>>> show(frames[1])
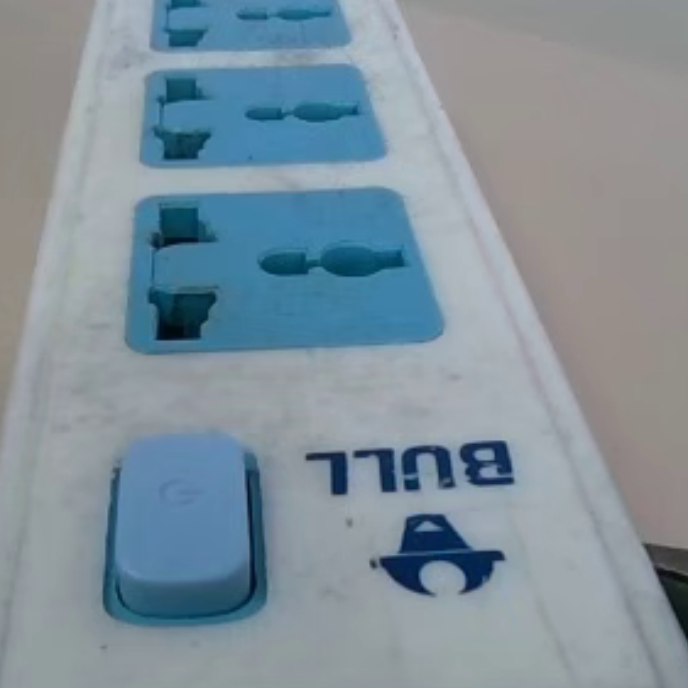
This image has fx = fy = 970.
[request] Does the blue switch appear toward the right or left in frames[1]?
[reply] Left
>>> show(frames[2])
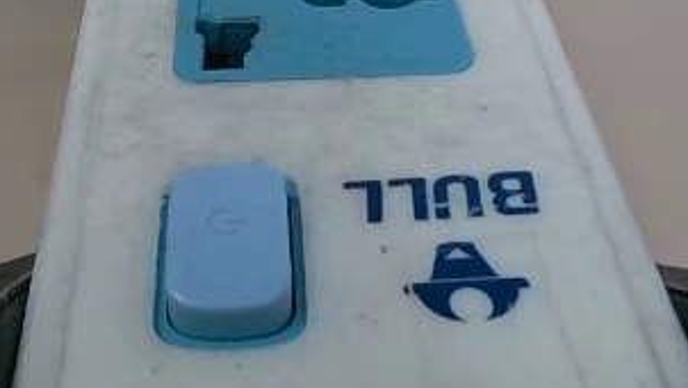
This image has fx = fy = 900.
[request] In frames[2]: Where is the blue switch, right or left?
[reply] Left
